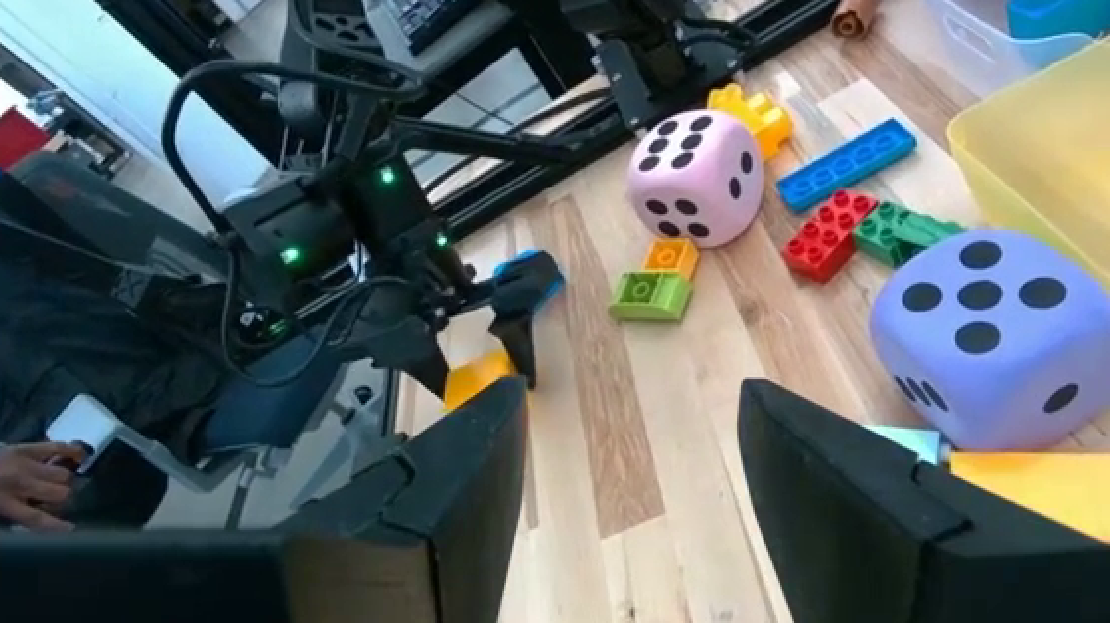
If a spotlight sweeping sideways lit the pink die at pixel 695,183 first and then the yellow block at pixel 465,375, which way was it moving, left or right?
=> Left.
Seen from the camera, is the motion left or right when the hand shifts sideways from where the yellow block at pixel 465,375 is to where the blue block at pixel 884,143 is?
=> Right.
Working left-to-right across the frame, which of the pink die at pixel 695,183 and the purple die at pixel 999,332 gets handled last, the pink die at pixel 695,183 or the purple die at pixel 999,332?
=> The purple die.
If the blue block at pixel 884,143 slid sideways at a constant speed, which way, right or left, would get it out of the photo sooner?
=> Right.
